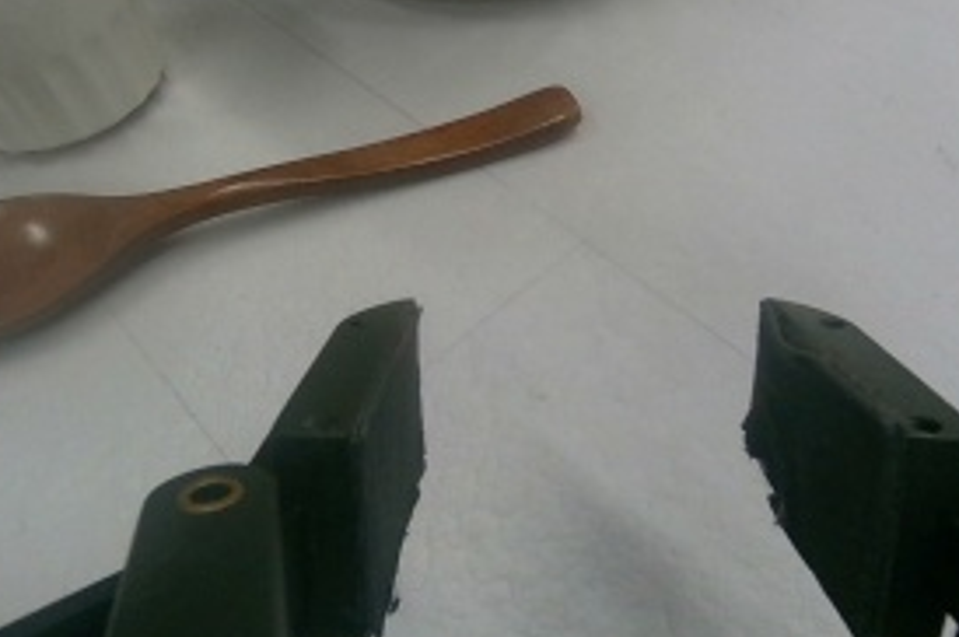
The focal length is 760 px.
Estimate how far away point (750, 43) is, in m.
0.23
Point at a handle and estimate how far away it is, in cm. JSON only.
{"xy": [530, 120], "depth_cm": 20.2}
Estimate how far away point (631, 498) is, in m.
0.15
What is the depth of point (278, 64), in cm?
23.1
